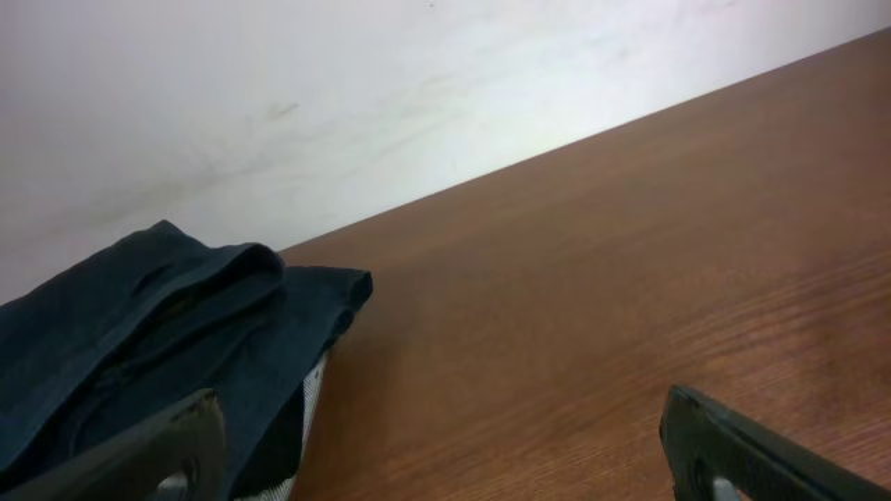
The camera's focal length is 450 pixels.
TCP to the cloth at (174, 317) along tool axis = 14 cm
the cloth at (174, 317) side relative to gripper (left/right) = Left
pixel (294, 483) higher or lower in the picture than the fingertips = Lower
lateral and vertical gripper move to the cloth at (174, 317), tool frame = Left by 15 cm; down by 7 cm
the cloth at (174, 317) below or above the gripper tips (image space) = Above
